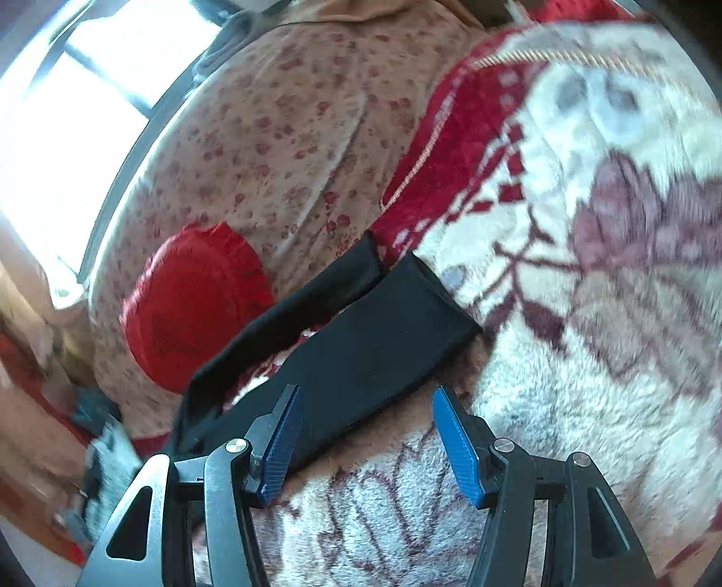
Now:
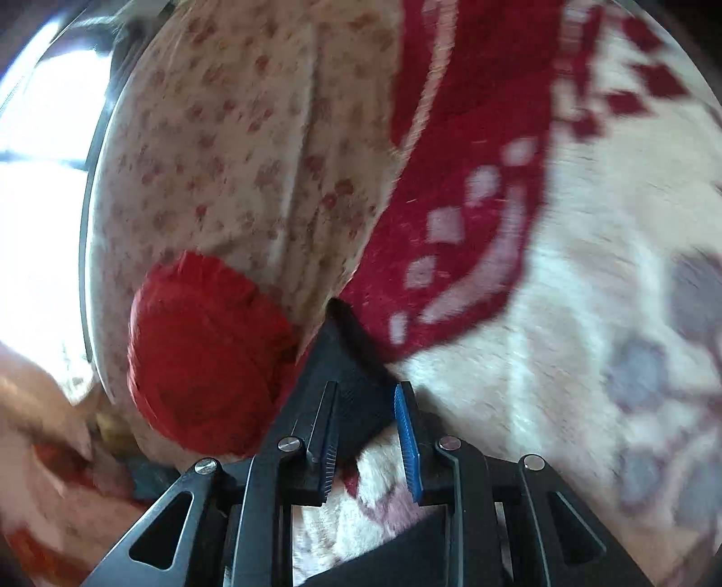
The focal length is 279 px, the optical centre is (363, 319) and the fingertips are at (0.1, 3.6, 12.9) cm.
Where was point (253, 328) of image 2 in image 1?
[248, 293]
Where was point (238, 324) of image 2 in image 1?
[239, 288]
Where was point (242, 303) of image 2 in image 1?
[248, 274]
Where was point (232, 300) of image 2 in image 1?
[241, 270]
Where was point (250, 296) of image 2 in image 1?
[255, 271]
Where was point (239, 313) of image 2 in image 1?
[243, 280]
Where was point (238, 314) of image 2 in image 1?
[241, 280]
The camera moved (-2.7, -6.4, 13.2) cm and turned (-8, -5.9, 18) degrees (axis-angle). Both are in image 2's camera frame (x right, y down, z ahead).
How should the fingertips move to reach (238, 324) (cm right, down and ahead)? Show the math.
Match in image 1: (239, 288)
Lens distortion: small
With the camera's turn undone = (239, 288) rotated by (8, 5.9, -18) degrees = (261, 285)
Disparity in y = 285 - 324 = -39 px
Pixels from centre = 285 - 319 = -34 px
Depth = (focal length × move down - pixels from centre × move ahead) / disparity = (279 × (-6.4) - (-34) × 13.2) / (-39) = (-1785.6 - (-448.8)) / (-39) = -1336.8 / (-39) = 34.3 cm
Right of the camera ≈ -16.5 cm
Down from the camera ≈ 0.7 cm
From the fingertips = (right, down, depth) - fingertips = (-16.5, 0.7, 34.3) - (0.1, 3.6, 12.9) = (-16.6, -2.9, 21.4) cm
Between the fingers? no
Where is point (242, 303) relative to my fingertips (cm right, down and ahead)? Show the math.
Match in image 1: (248, 274)
Lens distortion: small
With the camera's turn undone = (248, 274) rotated by (8, 5.9, -18) degrees = (264, 269)
Disparity in y = 269 - 303 = -34 px
Pixels from centre = 269 - 319 = -50 px
Depth = (focal length × move down - pixels from centre × move ahead) / disparity = (279 × (-6.4) - (-50) × 13.2) / (-34) = (-1785.6 - (-660)) / (-34) = -1125.6 / (-34) = 33.1 cm
Right of the camera ≈ -15.3 cm
Down from the camera ≈ -2.1 cm
From the fingertips = (right, down, depth) - fingertips = (-15.3, -2.1, 33.1) - (0.1, 3.6, 12.9) = (-15.4, -5.7, 20.2) cm
Between the fingers? no
